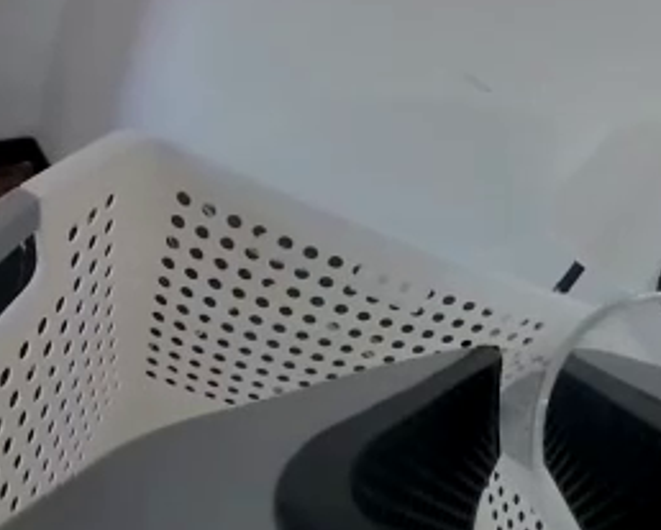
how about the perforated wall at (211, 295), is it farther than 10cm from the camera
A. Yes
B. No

A

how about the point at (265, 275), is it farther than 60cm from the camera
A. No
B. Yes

A

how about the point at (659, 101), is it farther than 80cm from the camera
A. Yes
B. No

B

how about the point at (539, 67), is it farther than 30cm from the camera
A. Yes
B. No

A

